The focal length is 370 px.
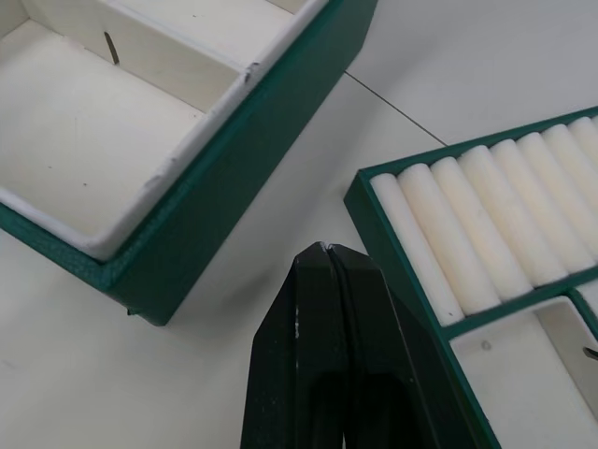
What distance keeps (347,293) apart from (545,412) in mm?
108

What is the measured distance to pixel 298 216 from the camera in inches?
6.01

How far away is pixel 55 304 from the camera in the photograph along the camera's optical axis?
0.12 metres

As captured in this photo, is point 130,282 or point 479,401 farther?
point 479,401

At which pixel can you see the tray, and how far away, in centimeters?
(486, 234), 13.3 centimeters

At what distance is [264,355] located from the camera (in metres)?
0.06

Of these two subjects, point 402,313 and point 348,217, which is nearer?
point 402,313

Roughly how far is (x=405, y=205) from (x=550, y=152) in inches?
2.88

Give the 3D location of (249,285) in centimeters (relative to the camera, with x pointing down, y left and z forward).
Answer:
(2.4, 1.9, 13.8)

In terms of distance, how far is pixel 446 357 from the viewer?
0.378 feet

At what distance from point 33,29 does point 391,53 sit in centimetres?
17.9

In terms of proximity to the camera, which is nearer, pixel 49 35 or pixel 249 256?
pixel 249 256

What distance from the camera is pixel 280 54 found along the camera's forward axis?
4.33 inches

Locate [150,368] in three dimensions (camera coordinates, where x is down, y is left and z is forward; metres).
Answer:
(0.049, 0.050, 0.122)

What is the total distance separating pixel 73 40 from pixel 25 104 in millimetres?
39

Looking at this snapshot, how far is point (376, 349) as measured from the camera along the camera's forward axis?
5.8 centimetres

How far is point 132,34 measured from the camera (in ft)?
0.47

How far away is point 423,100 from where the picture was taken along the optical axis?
18.6cm
